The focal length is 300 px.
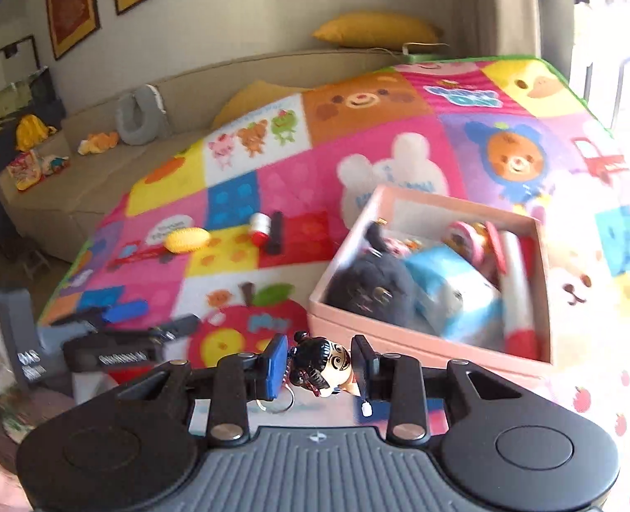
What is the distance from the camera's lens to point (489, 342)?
22.9cm

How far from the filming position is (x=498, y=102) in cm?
42.1

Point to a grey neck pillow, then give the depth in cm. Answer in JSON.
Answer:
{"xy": [140, 113], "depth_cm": 121.8}

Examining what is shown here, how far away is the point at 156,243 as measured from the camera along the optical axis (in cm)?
45.1

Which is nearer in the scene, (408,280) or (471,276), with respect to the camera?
(408,280)

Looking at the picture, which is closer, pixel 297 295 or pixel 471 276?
pixel 471 276

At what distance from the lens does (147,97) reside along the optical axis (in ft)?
3.686

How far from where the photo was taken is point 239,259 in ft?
1.279

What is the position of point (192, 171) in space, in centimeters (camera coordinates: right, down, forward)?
(-21.9, -15.2, 50.9)

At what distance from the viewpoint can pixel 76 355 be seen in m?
0.176

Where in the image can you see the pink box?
(417, 349)

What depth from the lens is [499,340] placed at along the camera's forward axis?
0.225 meters

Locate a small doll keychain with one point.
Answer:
[324, 368]

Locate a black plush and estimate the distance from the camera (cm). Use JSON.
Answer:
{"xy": [367, 287], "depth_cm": 22.7}

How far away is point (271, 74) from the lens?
3.249 feet

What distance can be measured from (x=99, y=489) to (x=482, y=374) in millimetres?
98

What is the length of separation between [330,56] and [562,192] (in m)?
0.870

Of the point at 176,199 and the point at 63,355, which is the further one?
the point at 176,199

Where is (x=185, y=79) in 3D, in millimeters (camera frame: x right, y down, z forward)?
(-560, -772, 1094)

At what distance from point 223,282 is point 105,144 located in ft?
4.832

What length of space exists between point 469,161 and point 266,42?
113.5cm

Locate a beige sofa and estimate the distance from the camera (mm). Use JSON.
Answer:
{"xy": [106, 163], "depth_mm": 1125}
